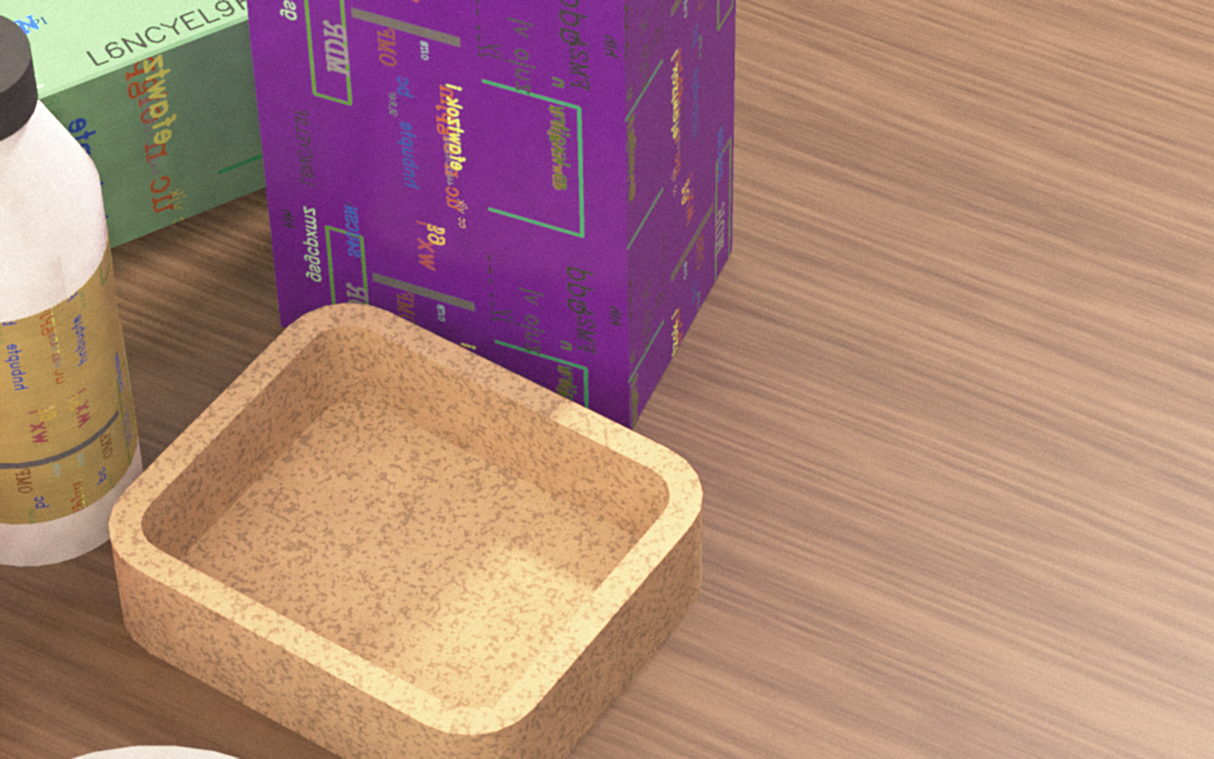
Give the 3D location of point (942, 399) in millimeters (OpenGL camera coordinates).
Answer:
(81, -5, -957)

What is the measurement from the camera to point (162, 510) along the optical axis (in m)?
0.905

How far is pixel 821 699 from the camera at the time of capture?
35.24 inches

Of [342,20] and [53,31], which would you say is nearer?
[342,20]

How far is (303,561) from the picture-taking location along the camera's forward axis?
0.921 m

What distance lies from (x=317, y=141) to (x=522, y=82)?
0.065 m

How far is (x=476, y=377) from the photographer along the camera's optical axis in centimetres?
92.4

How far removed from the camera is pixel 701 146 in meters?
0.937

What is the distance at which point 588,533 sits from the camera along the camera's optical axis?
3.036 feet

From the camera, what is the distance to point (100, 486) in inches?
36.07

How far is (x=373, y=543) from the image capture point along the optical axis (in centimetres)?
92.4

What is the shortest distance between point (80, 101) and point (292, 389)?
9.0cm

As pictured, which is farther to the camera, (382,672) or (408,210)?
(408,210)

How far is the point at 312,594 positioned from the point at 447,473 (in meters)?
0.047

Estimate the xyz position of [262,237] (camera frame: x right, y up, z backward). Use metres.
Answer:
(-0.087, 0.036, -0.998)

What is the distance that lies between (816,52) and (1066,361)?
0.126m

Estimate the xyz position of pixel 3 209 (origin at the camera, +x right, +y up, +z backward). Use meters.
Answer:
(-0.129, 0.036, -0.850)

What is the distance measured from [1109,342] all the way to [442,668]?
0.190 metres

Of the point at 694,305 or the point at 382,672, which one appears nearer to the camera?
the point at 382,672

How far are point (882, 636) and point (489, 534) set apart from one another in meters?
0.095

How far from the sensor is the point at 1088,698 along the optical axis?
2.934 feet
